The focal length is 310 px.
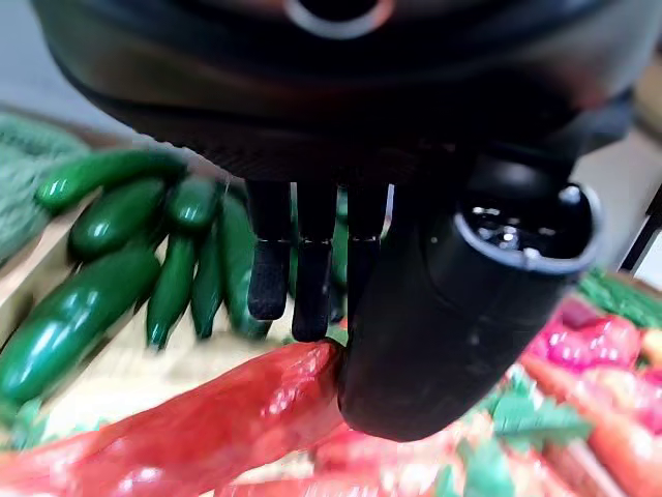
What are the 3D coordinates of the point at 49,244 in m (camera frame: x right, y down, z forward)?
(-0.224, -0.012, 0.235)

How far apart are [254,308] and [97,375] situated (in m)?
0.160

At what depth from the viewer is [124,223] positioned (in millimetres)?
285

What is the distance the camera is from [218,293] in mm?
302

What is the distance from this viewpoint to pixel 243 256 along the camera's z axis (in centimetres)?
33.3

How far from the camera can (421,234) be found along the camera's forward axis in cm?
5.7

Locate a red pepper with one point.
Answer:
(197, 430)

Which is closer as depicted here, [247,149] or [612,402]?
[247,149]

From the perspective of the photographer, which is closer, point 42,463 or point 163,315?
point 42,463

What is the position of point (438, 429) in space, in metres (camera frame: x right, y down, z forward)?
(0.024, 0.044, 0.083)

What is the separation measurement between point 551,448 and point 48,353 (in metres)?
0.350

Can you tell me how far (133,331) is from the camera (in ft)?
0.836

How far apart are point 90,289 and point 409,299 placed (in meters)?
0.263

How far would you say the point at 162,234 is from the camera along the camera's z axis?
0.333 metres

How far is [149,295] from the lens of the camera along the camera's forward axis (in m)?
0.279

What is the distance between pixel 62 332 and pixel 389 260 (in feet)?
0.775

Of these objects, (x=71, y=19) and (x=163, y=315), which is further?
(x=163, y=315)

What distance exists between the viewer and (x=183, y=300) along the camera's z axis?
28.8cm
